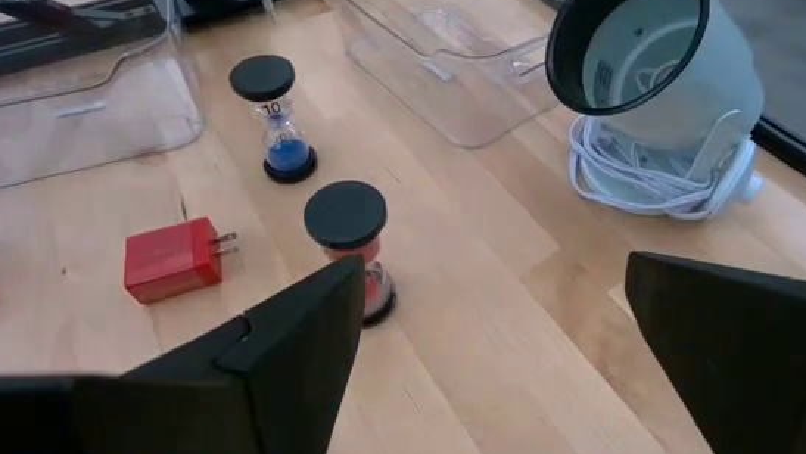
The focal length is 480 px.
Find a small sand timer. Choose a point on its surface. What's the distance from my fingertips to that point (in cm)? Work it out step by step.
Where the fingertips would meet: pixel (504, 276), depth ≈ 10.9 cm
Small sand timer: pixel (261, 75), depth ≈ 35.1 cm
Ahead = object depth − fingertip depth = 35.1 − 10.9 = 24.2 cm
Right of the fingertips ≈ -15.5 cm
Down from the fingertips ≈ -10.6 cm
Straight-line distance = √(ahead² + right² + down²) = √(24.2² + (-15.5)² + (-10.6)²) = 30.6 cm
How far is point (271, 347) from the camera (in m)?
0.065
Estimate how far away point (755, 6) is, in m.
2.373
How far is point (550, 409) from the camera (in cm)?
30.0
